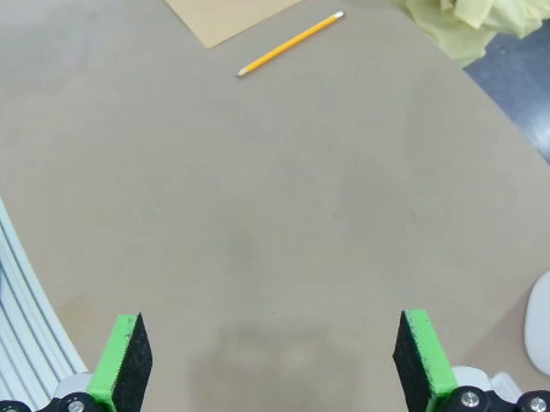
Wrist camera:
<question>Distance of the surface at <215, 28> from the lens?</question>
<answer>About 22.3 in</answer>
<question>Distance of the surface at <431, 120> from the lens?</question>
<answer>About 20.6 in</answer>
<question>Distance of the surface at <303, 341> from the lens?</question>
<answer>About 17.3 in</answer>
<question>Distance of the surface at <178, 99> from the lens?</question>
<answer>About 20.9 in</answer>
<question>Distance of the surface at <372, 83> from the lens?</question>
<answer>About 21.3 in</answer>
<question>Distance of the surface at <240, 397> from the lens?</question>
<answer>About 16.5 in</answer>
